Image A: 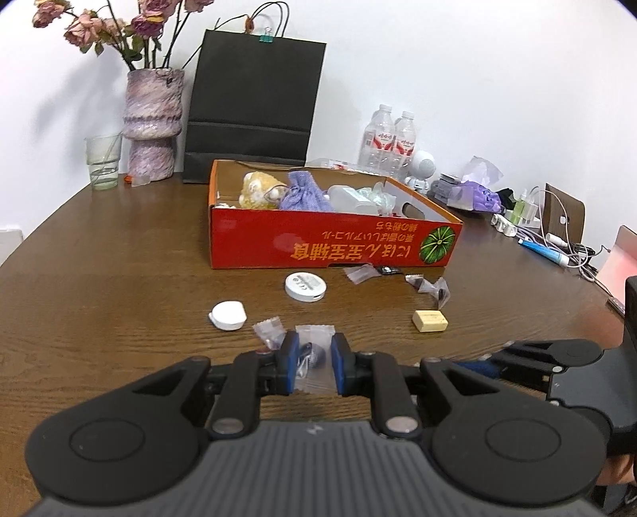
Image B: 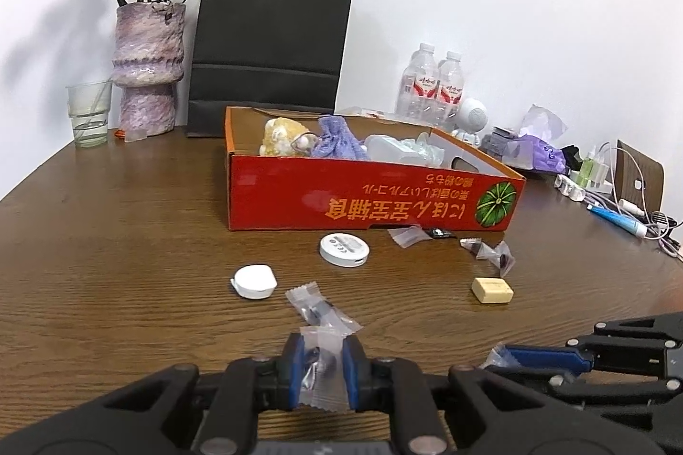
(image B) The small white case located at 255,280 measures 3 cm across.
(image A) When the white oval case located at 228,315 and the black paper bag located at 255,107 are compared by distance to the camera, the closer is the white oval case.
